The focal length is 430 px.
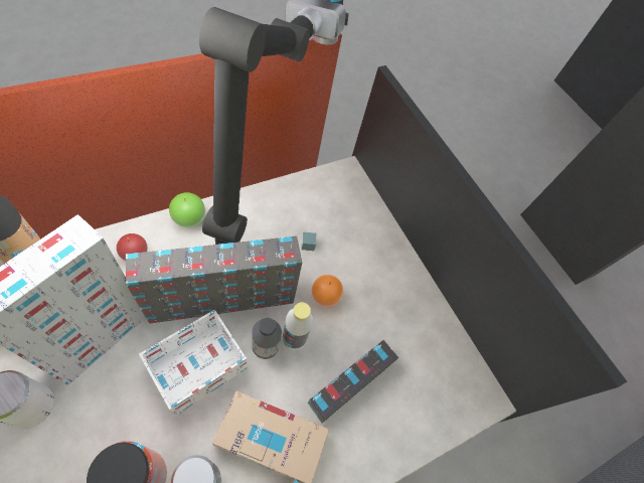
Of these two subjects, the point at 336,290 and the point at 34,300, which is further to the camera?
the point at 336,290

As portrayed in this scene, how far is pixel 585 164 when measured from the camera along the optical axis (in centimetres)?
159.6

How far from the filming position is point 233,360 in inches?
33.45

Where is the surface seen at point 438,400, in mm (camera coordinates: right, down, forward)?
(234, 321, 869)

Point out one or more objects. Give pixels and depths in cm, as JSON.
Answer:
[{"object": "bin", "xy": [193, 361], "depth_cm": 83.8}, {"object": "block", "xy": [308, 242], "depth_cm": 97.8}, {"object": "box", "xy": [214, 278], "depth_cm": 75.0}, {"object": "bottle", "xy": [297, 326], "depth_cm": 77.5}]

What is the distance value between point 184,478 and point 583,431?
1442mm

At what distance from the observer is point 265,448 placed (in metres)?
0.75

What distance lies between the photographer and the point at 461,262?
0.89 m

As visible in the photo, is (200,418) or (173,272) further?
(200,418)

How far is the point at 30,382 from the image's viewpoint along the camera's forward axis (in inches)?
27.37

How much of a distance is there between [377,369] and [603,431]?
3.861 ft

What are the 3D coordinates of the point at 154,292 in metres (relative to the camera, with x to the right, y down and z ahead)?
(-0.291, 0.088, 0.749)

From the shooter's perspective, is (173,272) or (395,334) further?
(395,334)

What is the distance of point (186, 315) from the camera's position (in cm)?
86.7

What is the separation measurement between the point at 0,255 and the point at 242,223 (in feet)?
1.45

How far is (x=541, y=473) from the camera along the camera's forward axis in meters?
1.41

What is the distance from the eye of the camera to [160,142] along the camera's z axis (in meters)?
1.10

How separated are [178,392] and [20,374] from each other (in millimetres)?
253
